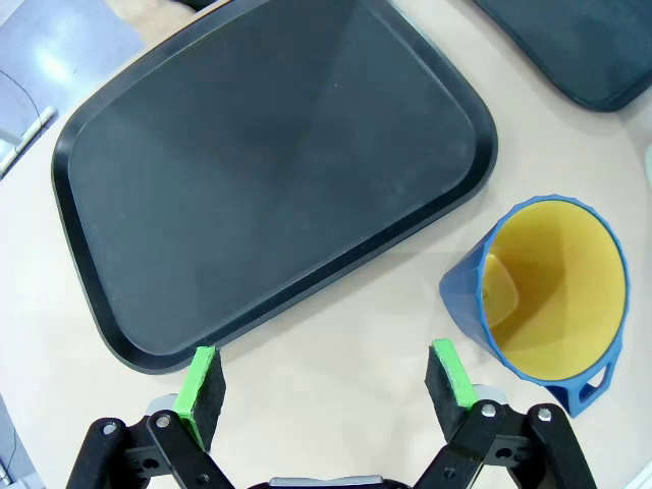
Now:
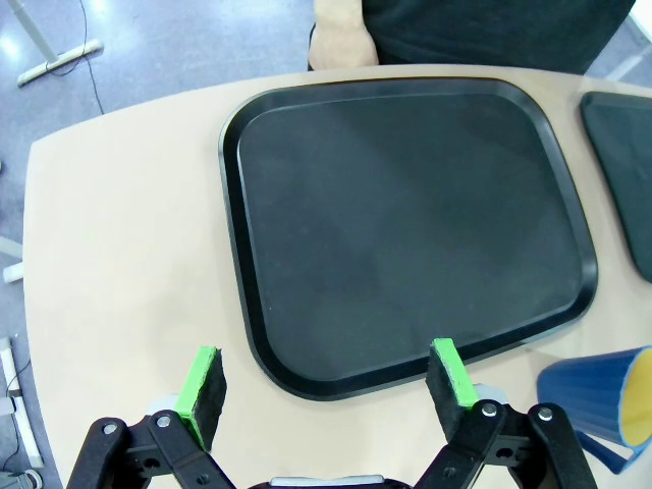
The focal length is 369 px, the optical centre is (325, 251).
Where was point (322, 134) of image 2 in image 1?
[124, 121]
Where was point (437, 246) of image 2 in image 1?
[246, 174]
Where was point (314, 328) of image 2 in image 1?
[150, 303]
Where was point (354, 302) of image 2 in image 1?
[176, 266]
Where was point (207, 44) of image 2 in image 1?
hidden
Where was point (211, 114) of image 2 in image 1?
[50, 151]
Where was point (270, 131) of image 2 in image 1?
[87, 142]
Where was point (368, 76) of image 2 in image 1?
[155, 45]
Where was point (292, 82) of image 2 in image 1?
[98, 88]
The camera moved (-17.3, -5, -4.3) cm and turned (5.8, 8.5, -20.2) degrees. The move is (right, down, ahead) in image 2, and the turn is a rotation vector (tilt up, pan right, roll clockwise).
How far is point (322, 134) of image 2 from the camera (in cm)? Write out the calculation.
Same point in image 1: (124, 121)
Lens distortion: too large to triangulate
Depth ≈ 31.6 cm
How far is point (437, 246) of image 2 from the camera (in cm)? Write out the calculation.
Same point in image 1: (246, 174)
Lens distortion: small
Without the rotation = (246, 174) rotated by (-5.8, -8.5, 20.2) degrees = (216, 177)
Disparity in x = 216 − 437 = -221 px
Pixels from centre = 216 − 325 = -109 px
Depth = (focal length × move right − pixels from centre × move ahead) / disparity = (369 × (-17.3) − (-109) × (-4.3)) / (-221) = (-6383.7 − 468.7) / (-221) = -6852.4 / (-221) = 31.0 cm
